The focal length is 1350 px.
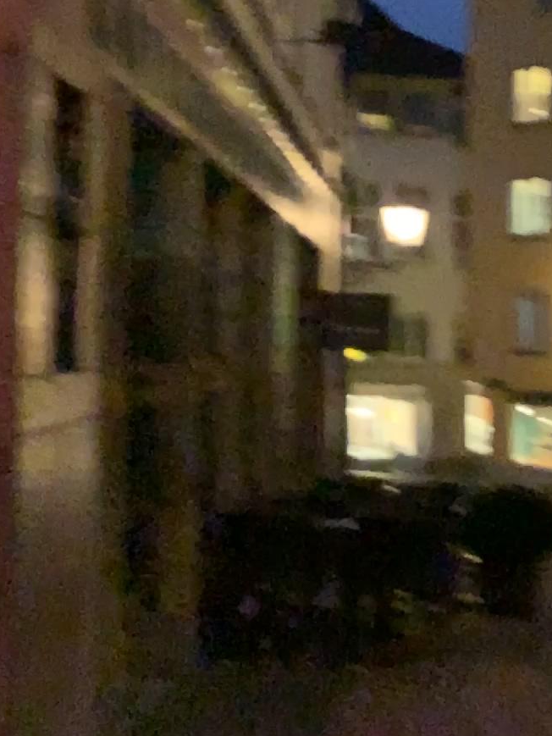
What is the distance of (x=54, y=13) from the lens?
4.15 metres

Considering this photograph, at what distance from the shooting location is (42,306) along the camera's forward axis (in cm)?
411

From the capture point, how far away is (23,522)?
13.5ft

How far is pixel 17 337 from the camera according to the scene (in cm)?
406

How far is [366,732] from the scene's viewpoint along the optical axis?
4.76 m

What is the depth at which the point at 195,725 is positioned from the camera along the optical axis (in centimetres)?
475
